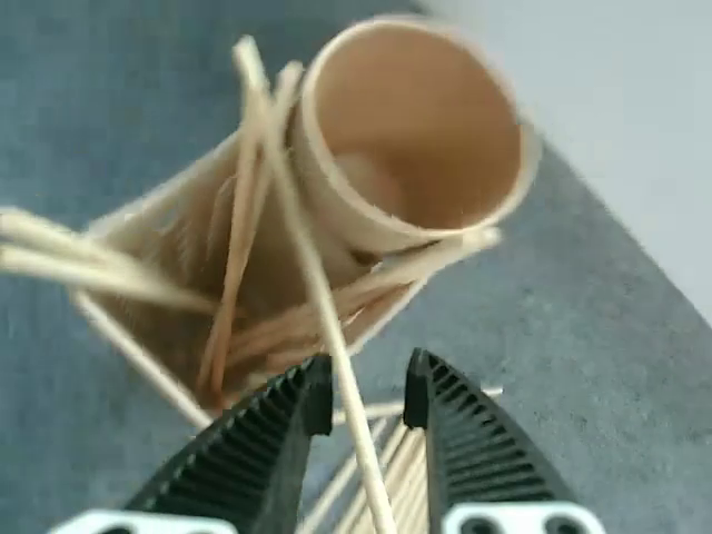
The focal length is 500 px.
- How much more remote from the camera is the spot at (226,36) than the spot at (526,471)? No need to be exact.
- 27 cm
- camera to the spot at (180,141) distance pls
No need to be exact.
- 32 cm
- Does the spot at (156,501) appear deeper in the image than the spot at (525,337)?
- No
- Quick one: depth of the spot at (15,111)? No need to be exact.
- 30 cm
